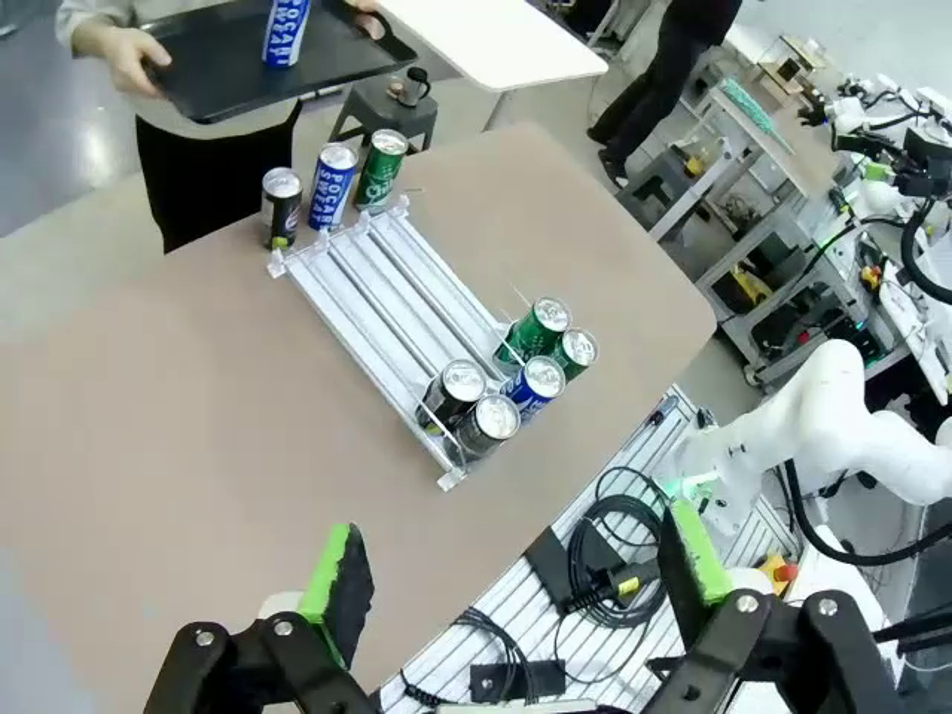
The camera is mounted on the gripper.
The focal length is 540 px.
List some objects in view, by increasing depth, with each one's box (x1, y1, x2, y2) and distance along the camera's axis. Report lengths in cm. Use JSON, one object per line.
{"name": "black soda can", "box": [416, 358, 486, 436], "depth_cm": 57.1}
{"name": "black soda can", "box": [448, 394, 521, 467], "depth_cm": 57.6}
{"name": "blue soda can", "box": [262, 0, 311, 67], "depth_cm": 58.3}
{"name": "blue soda can", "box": [500, 356, 565, 424], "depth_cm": 59.8}
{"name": "black soda can", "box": [260, 167, 302, 250], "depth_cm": 61.8}
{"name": "green soda can", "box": [550, 329, 598, 381], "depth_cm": 64.0}
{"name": "blue soda can", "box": [308, 143, 358, 231], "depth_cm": 65.5}
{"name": "green soda can", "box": [494, 298, 571, 370], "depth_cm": 65.6}
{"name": "green soda can", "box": [354, 129, 409, 213], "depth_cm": 69.6}
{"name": "white can rack", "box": [268, 196, 510, 491], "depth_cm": 73.8}
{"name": "gray metal workbench", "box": [381, 387, 799, 714], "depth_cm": 76.7}
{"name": "white table", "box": [381, 0, 607, 129], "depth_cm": 124.3}
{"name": "gray stool", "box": [329, 76, 437, 150], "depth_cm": 166.1}
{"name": "white table", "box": [687, 86, 839, 198], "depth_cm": 189.8}
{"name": "gray stool", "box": [616, 147, 695, 239], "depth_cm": 259.5}

